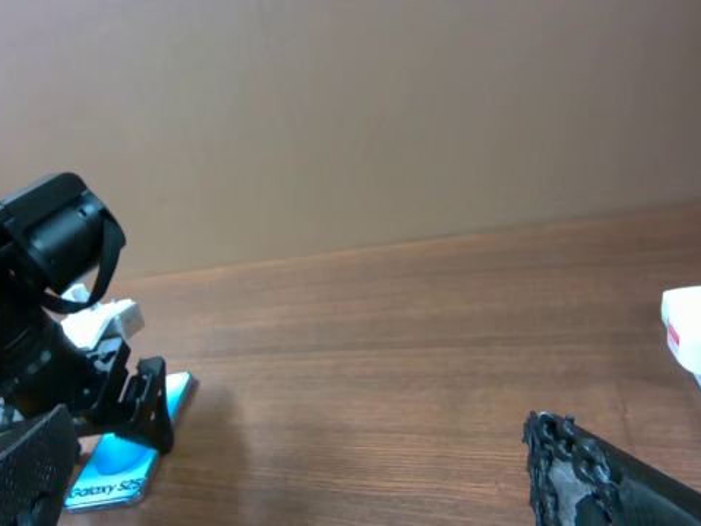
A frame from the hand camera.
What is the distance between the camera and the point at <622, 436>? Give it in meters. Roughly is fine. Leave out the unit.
0.30
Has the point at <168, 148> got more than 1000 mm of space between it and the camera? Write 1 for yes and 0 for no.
0
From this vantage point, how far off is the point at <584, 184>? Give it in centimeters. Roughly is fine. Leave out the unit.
56
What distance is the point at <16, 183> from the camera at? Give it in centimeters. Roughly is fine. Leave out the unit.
72
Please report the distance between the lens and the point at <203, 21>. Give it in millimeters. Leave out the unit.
555
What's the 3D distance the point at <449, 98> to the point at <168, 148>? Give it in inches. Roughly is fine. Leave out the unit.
15
